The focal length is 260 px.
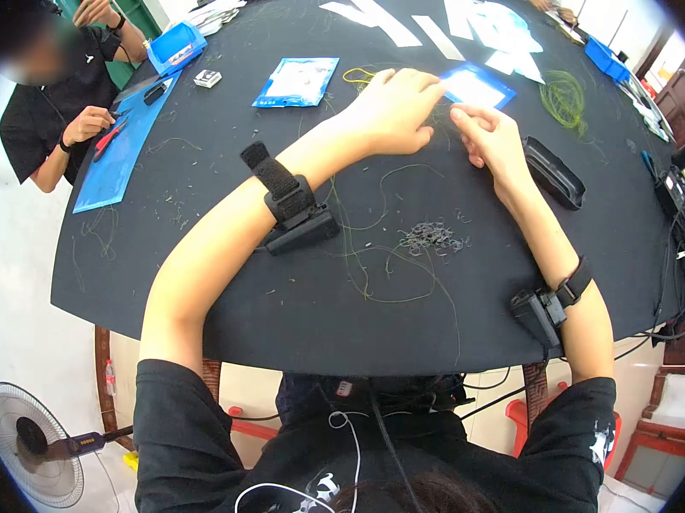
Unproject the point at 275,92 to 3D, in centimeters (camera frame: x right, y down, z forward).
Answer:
(-10.2, -24.5, 32.6)

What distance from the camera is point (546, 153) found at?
254 millimetres

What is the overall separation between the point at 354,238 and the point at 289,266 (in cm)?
7.1

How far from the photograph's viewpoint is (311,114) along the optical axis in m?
0.304

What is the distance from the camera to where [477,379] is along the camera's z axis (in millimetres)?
872

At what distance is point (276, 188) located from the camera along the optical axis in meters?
0.186

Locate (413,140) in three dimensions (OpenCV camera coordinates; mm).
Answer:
(66, -110, 223)

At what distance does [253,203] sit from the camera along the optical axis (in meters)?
0.184

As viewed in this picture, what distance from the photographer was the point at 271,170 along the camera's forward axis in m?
0.188

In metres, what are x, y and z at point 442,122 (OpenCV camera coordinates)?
(0.128, -0.173, 0.287)

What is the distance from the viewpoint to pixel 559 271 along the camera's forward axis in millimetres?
186

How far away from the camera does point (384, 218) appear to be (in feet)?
0.863

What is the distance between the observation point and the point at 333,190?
0.274 metres
